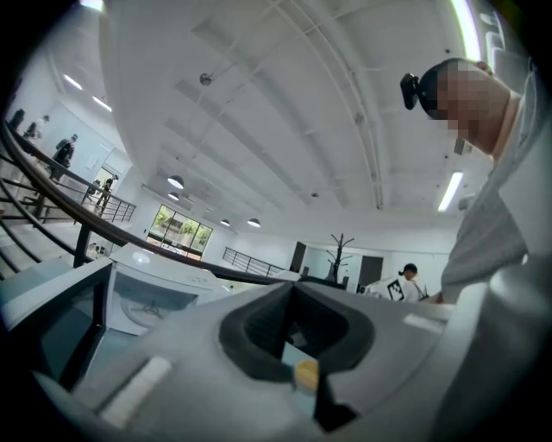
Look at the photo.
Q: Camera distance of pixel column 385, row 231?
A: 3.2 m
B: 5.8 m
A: A: 3.2 m
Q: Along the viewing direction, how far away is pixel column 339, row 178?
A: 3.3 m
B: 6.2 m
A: A: 3.3 m
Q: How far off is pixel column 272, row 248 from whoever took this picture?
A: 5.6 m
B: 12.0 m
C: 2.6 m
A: A: 5.6 m
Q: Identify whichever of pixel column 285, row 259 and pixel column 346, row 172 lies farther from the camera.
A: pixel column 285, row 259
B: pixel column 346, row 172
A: A: pixel column 285, row 259
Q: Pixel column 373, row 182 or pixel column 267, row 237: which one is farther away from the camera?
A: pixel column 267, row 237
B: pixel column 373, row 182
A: A: pixel column 267, row 237
